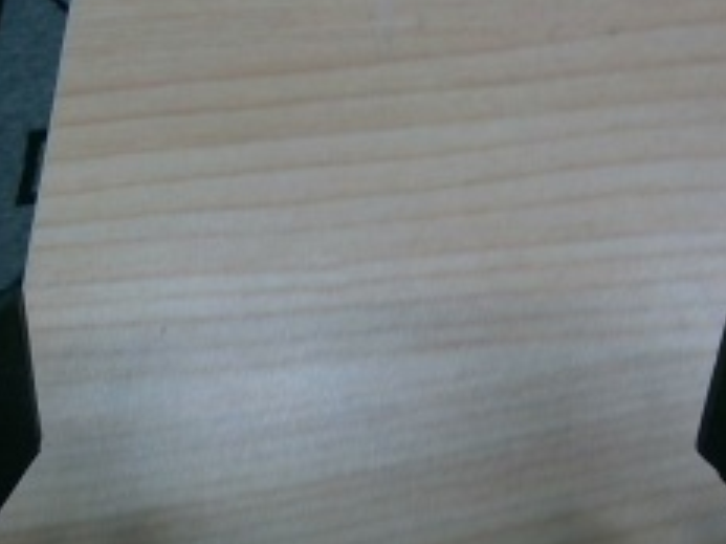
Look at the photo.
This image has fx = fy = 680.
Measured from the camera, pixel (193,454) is 11.7 centimeters away.
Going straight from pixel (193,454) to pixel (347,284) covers 4.4 centimeters.
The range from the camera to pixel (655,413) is 12.2 centimeters.
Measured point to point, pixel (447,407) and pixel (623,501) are 3.2 centimeters apart.
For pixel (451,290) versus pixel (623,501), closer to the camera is pixel (623,501).
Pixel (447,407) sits 12.2 centimeters from the camera.
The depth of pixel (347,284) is 13.5 centimeters.
